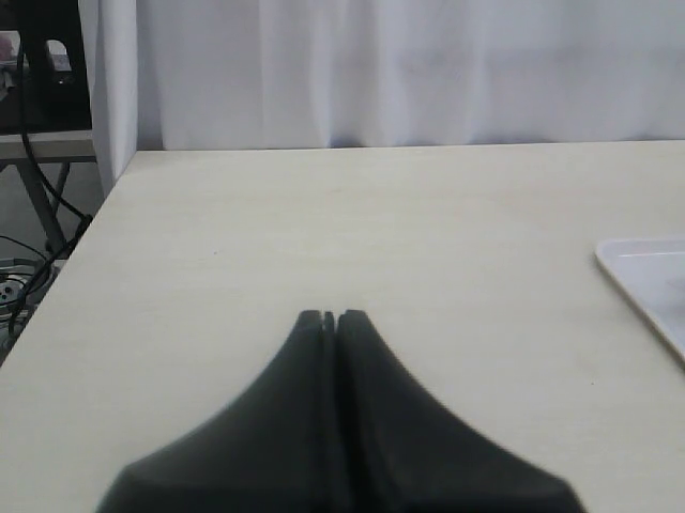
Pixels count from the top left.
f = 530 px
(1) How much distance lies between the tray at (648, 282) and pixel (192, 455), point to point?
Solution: 49.2 cm
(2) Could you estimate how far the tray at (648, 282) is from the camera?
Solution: 46.1 cm
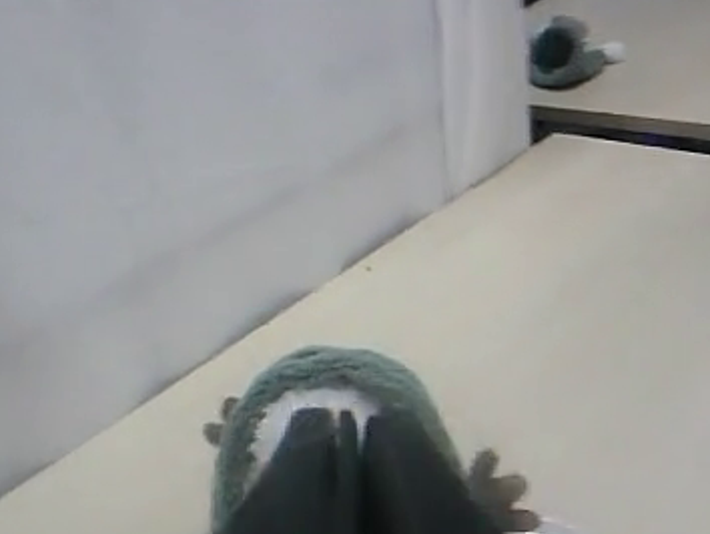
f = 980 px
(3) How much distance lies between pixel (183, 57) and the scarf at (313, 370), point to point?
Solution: 43.0 cm
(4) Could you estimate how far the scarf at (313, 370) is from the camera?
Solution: 56.8 cm
